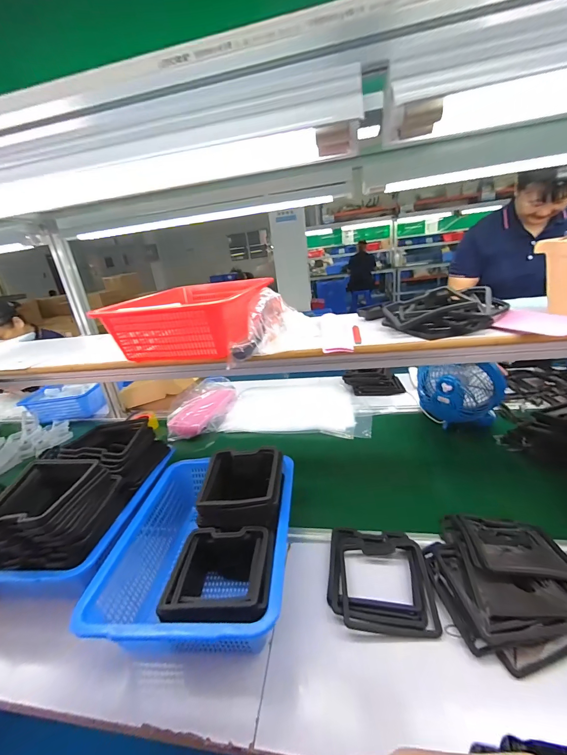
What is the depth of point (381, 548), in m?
0.549
